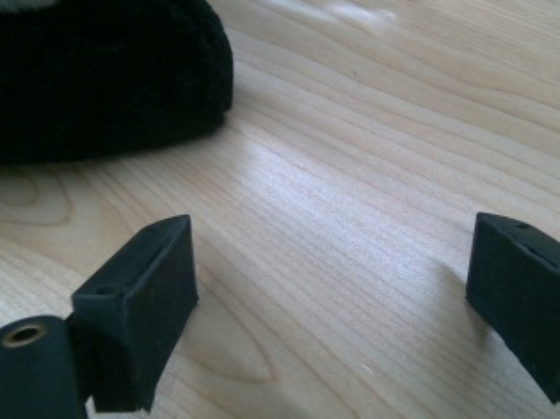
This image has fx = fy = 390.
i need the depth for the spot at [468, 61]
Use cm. 14.5
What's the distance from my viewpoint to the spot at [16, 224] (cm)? 11.7
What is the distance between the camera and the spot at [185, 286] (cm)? 9.0
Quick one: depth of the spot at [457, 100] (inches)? 5.3
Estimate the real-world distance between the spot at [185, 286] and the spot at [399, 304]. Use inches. 2.2
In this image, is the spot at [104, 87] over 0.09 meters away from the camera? yes
